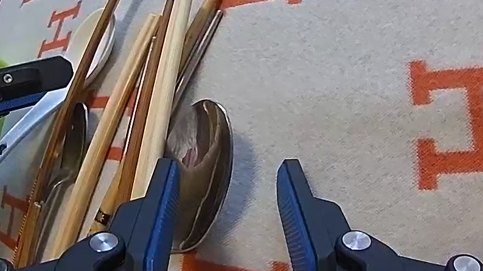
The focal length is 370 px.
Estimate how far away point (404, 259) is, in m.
0.074
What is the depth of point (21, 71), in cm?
18.5
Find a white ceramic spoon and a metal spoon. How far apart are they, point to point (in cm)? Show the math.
White ceramic spoon: pixel (51, 100), depth ≈ 21.1 cm
Metal spoon: pixel (200, 136), depth ≈ 13.4 cm
Offset across the image ≈ 9.8 cm
Depth offset = 21.1 - 13.4 = 7.7 cm
Total distance = √(offset across the image² + depth offset²) = √(9.8² + 7.7²) = 12.5 cm
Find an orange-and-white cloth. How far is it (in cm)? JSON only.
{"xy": [460, 2], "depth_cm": 11.8}
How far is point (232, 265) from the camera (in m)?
0.127
